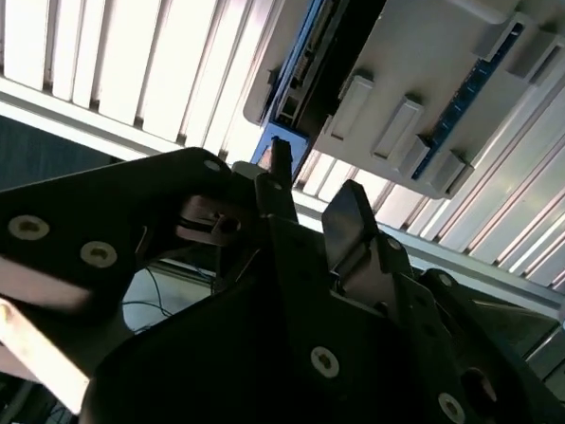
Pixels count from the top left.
The distance from the camera to pixel column 133, row 199 is 8.5 centimeters.
Pixel column 21, row 278 appears at a camera distance of 6.2 centimeters.
Of pixel column 36, row 173 and pixel column 29, row 265, the shallower in depth is pixel column 29, row 265.
Between pixel column 112, row 119 and pixel column 350, row 345, the one closer to the camera is pixel column 350, row 345.
Pixel column 461, row 68 is at a depth of 29.2 centimeters.
The straight-line distance between pixel column 29, row 265 and pixel column 36, row 173 is 151.3 centimeters.
